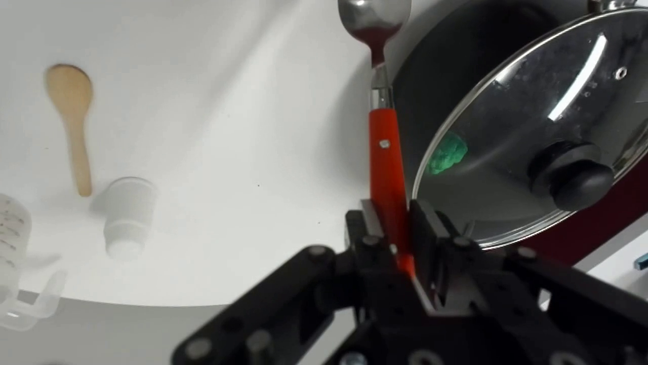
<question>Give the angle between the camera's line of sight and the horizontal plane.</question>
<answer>46°</answer>
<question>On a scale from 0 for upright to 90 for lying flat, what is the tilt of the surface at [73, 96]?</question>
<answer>90°</answer>
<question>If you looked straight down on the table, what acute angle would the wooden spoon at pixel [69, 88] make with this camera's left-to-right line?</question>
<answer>78°</answer>
